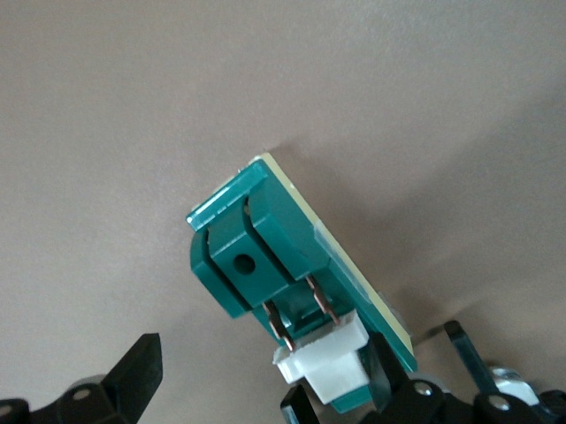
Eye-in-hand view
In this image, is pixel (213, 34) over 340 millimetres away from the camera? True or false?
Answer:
false
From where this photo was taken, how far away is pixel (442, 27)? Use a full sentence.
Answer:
Pixel (442, 27) has a depth from the camera of 136 millimetres.
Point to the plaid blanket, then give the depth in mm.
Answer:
The camera can't see the plaid blanket from here.
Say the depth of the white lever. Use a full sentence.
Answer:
The range from the camera to the white lever is 137 millimetres.
